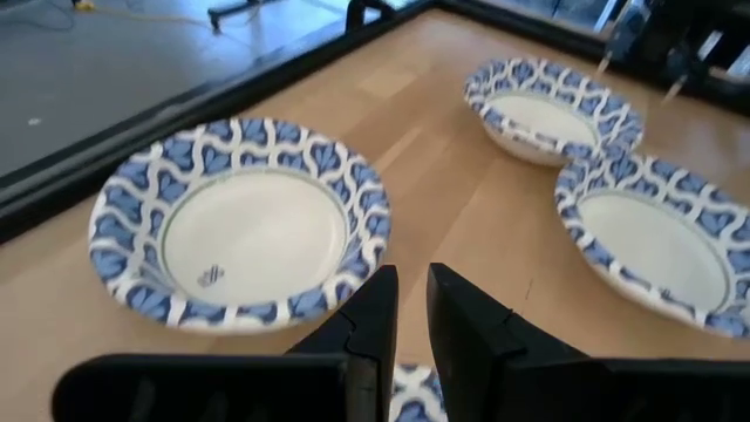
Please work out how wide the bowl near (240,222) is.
Somewhere near 0.177 metres.

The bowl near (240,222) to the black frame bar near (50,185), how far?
Around 0.130 metres, point to point.

